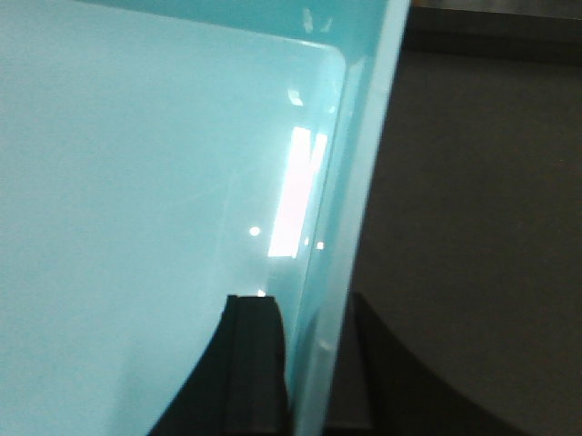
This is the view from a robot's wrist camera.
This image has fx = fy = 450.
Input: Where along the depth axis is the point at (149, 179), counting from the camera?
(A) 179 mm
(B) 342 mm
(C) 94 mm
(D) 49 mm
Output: A
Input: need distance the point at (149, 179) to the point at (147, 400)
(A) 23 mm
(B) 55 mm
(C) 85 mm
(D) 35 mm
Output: C
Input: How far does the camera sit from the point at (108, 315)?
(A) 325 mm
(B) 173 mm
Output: B
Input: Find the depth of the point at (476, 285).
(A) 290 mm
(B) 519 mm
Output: B
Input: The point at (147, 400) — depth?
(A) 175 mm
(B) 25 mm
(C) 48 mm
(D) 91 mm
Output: A
